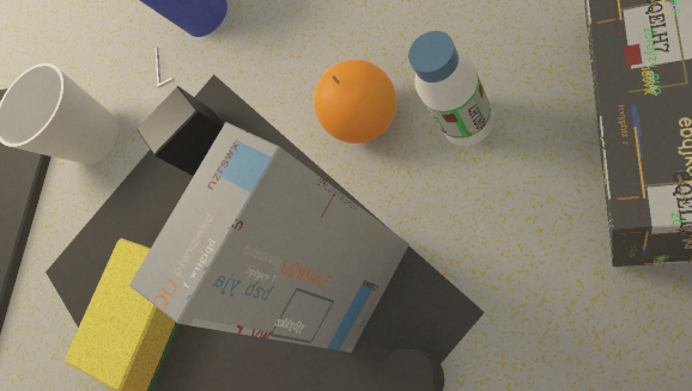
> Please report the distance between the lens and the bottle at (450, 89). Reply in plain English.
I'd estimate 35.3 centimeters.
> Judging by depth only, is the spot at pixel (133, 116) nearer to the viewer than the spot at pixel (601, 126)?
No
> Measure how far the bottle at (450, 89) and the spot at pixel (238, 28) are from each other. Reply in plain English.
roughly 30.6 centimeters
> Does the spot at pixel (405, 20) fall at a range of less than 100 centimeters from the camera?
Yes
> depth of the spot at pixel (238, 28)
Reply in plain English.
Roughly 57.9 centimeters from the viewpoint.
> If you stretched a string from the spot at pixel (605, 153) straight to the spot at pixel (133, 116), how long would it be? Reply in plain English.
Best guess: 49.0 centimeters.
> please estimate depth for the spot at pixel (605, 153)
Reply in plain English.
28.5 centimeters from the camera.
> Judge whether the spot at pixel (524, 279) lies more than 20 centimeters away from the camera.
Yes
